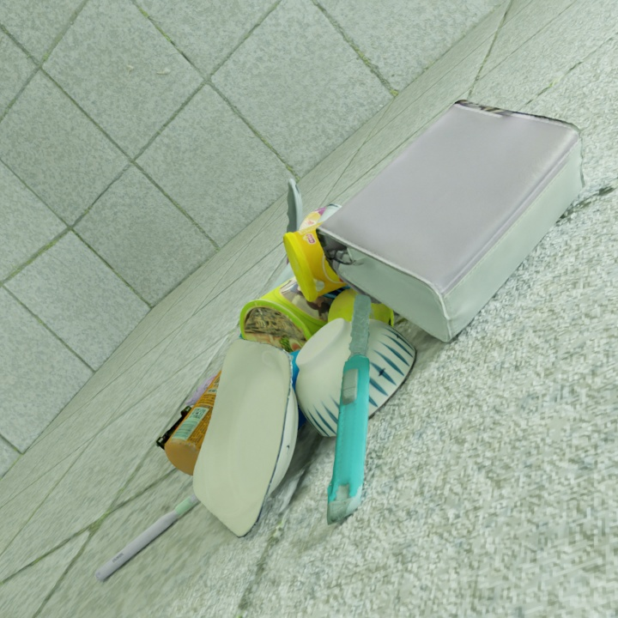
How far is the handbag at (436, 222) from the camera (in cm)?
68.9
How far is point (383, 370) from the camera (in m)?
0.67
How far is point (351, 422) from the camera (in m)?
0.61
